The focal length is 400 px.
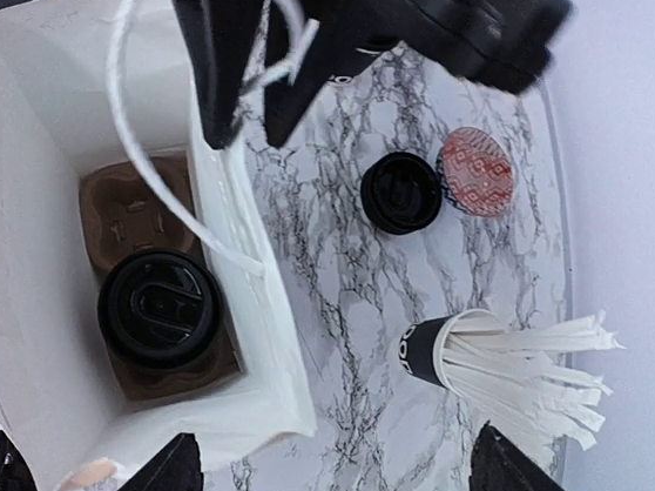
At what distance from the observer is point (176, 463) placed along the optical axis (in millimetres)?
78

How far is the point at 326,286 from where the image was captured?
1.433ft

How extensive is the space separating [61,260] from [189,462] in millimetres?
227

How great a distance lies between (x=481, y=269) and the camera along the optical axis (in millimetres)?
515

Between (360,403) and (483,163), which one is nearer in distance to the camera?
(360,403)

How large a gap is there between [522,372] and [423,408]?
0.172 meters

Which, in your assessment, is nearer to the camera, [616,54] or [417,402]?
[417,402]

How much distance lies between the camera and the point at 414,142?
0.512m

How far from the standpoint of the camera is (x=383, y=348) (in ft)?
1.464

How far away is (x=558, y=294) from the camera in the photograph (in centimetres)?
56.4

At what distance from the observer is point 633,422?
1.442 feet

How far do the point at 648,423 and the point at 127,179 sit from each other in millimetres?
727

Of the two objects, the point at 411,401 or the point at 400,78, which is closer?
the point at 411,401

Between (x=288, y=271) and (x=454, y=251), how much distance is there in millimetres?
220

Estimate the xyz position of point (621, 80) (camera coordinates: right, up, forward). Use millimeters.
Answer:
(486, 276, 510)

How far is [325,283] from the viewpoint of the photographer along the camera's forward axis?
0.436 m

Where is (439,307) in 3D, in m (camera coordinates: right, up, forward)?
(0.138, -0.076, 0.482)

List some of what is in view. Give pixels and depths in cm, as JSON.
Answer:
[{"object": "brown pulp carrier", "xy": [116, 222], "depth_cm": 35.4}, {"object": "red patterned disc", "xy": [473, 170], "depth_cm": 52.0}, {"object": "loose black lid", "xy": [400, 193], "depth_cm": 45.3}]
